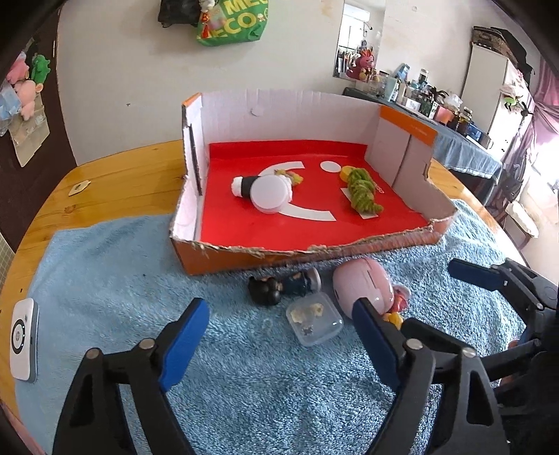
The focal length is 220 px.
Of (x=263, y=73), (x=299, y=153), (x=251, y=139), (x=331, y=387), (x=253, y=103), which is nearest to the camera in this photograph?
(x=331, y=387)

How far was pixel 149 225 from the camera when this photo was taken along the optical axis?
0.201 m

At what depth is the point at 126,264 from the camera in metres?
0.166

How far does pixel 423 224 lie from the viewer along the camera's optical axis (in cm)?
21.9

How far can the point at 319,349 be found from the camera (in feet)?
0.445

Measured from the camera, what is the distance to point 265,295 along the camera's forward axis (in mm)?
149

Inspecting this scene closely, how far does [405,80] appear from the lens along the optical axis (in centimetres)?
96.2

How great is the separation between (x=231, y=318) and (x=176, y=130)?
1.299m

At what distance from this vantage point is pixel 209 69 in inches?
32.78

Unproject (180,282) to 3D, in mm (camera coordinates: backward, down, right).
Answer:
(-161, 33, -82)

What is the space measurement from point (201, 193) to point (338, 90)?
1.317 meters

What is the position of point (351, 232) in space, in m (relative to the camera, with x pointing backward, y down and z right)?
(-0.209, -0.010, 0.072)

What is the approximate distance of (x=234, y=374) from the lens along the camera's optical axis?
0.119 meters

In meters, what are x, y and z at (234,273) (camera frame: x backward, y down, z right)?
(-0.171, 0.025, -0.037)

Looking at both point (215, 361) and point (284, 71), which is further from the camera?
point (284, 71)

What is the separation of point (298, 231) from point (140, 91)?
4.284ft

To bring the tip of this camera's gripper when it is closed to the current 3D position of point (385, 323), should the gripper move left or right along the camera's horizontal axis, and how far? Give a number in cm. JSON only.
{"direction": "right", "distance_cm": 4.6}

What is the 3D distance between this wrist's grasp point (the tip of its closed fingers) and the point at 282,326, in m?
0.029

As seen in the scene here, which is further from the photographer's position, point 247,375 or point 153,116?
point 153,116

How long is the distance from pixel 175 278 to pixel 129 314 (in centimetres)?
5.3

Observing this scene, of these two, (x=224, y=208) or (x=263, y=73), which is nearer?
(x=224, y=208)

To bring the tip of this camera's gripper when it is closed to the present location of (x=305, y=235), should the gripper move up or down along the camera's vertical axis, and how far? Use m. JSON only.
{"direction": "up", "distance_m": 0.041}

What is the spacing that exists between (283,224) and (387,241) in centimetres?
10.0

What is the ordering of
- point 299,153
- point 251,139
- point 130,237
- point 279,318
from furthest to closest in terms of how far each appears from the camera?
point 299,153 > point 251,139 > point 130,237 > point 279,318

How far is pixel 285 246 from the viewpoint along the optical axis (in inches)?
7.45

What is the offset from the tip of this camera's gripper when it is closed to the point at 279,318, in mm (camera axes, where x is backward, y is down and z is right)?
(-18, 20, 0)

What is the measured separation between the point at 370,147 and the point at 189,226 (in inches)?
12.45
